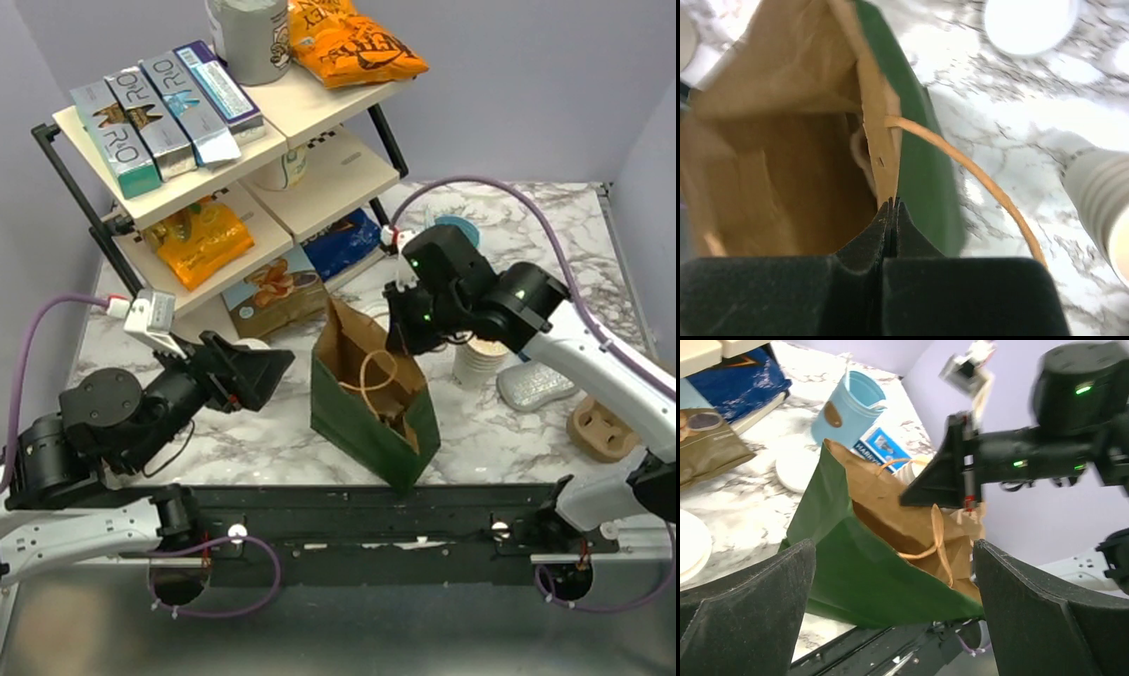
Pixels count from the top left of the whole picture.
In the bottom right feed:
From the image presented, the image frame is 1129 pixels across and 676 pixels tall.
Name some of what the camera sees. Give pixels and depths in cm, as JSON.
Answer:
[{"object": "light blue cup", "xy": [844, 407], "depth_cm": 53.9}, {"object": "blue box", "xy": [881, 449], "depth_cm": 70.5}]

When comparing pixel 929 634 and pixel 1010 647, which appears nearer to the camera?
pixel 1010 647

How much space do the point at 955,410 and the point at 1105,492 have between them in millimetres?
502

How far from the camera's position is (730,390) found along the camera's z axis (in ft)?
1.516

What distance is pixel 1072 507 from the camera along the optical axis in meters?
0.722

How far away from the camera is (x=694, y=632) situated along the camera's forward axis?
2.50 inches

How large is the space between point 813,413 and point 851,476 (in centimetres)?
40.7

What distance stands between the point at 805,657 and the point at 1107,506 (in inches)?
28.97

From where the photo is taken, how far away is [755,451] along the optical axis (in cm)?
51.4

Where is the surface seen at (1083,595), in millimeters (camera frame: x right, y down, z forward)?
(48, 23, 73)

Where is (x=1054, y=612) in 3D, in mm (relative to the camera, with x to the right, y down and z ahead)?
(38, 26, 69)

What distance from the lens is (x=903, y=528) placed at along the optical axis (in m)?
0.355

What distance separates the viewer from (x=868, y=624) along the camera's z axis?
0.464 metres

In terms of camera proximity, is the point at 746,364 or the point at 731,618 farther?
the point at 746,364

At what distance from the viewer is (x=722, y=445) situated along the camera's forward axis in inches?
16.34

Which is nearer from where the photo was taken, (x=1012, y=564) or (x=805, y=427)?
(x=1012, y=564)

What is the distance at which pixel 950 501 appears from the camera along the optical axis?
0.331 meters

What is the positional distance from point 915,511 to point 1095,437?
20.7cm
